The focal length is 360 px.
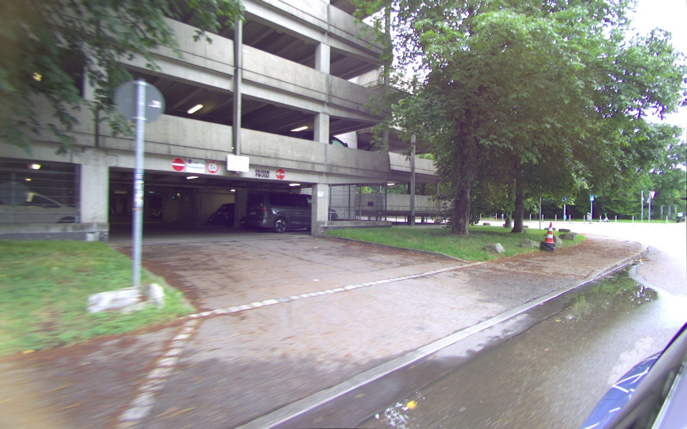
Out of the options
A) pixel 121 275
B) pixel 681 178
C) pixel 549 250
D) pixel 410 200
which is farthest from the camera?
pixel 681 178

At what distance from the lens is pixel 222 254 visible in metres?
9.22

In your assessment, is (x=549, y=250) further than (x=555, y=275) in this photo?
Yes

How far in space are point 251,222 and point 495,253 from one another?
1062cm

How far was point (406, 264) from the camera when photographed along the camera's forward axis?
870cm

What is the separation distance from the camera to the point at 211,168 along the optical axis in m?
11.8

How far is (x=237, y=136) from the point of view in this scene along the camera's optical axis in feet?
39.6

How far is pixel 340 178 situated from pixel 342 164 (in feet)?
2.00

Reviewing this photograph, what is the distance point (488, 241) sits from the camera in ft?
42.8

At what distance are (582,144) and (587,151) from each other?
4.88 feet

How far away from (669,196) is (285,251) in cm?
5934

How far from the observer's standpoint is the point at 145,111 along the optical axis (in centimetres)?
510

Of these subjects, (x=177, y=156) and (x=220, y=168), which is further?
(x=220, y=168)

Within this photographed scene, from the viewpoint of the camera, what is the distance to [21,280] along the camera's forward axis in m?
5.07

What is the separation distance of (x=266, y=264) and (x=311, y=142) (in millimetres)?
7364

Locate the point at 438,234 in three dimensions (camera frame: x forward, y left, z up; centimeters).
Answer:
(1483, -416, -98)

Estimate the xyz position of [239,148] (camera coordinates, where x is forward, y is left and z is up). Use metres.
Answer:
(12.12, 3.39, 2.03)

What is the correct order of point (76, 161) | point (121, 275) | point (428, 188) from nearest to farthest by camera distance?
point (121, 275), point (76, 161), point (428, 188)

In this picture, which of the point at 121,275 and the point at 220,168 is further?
the point at 220,168

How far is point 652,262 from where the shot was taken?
1134 cm

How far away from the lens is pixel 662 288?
7.35m

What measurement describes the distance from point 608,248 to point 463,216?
565cm

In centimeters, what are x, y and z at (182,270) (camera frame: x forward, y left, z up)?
(708, 312, -115)
